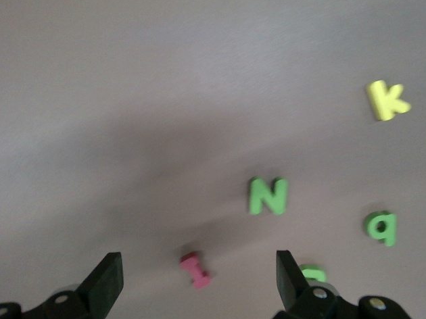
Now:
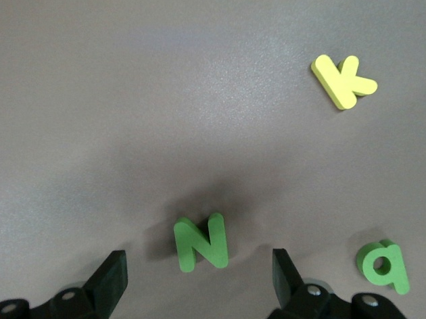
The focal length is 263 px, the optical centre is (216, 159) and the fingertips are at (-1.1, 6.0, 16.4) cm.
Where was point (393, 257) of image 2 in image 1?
[389, 222]
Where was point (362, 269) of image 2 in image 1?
[367, 227]
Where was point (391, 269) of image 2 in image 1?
[386, 229]
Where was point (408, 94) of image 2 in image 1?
out of view
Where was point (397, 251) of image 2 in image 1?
[392, 218]
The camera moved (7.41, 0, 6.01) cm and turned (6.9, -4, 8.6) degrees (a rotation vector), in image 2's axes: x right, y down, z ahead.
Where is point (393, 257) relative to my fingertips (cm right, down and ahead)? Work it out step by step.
Match in image 1: (389, 222)
Lens distortion: small
Without the rotation = (389, 222) rotated by (-6.9, 4, -8.6) degrees = (434, 230)
Disparity in x = 434 - 393 = 41 px
Pixels from centre = 434 - 216 = 218 px
Depth = (focal length · move right - pixels from centre · move ahead) / disparity = (263 · 7.41 - 218 · 6.01) / 41 = (1948.83 - 1310.18) / 41 = 638.65 / 41 = 15.6 cm
Right of the camera = (x - centre x) · depth / focal length = (393 - 216) · 15.6 / 263 = 10.5 cm
Down from the camera = (y - centre y) · depth / focal length = (257 - 159) · 15.6 / 263 = 5.8 cm
From the fingertips = (right, down, depth) - fingertips = (10.5, 5.8, 15.6) - (-1.1, 6.0, 16.4) = (11.6, -0.2, -0.8) cm
Between the fingers? no
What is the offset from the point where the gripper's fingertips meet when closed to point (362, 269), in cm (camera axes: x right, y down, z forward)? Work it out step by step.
Match in image 1: (367, 227)
Lens distortion: small
Without the rotation = (367, 227) rotated by (-6.9, 4, -8.6) degrees = (410, 239)
Disparity in x = 410 - 362 = 48 px
Pixels from centre = 410 - 216 = 194 px
Depth = (focal length · move right - pixels from centre · move ahead) / disparity = (263 · 7.41 - 194 · 6.01) / 48 = (1948.83 - 1165.94) / 48 = 782.89 / 48 = 16.3 cm
Right of the camera = (x - centre x) · depth / focal length = (362 - 216) · 16.3 / 263 = 9.0 cm
Down from the camera = (y - centre y) · depth / focal length = (269 - 159) · 16.3 / 263 = 6.8 cm
From the fingertips = (right, down, depth) - fingertips = (9.0, 6.8, 16.3) - (-1.1, 6.0, 16.4) = (10.1, 0.8, -0.1) cm
Between the fingers? no
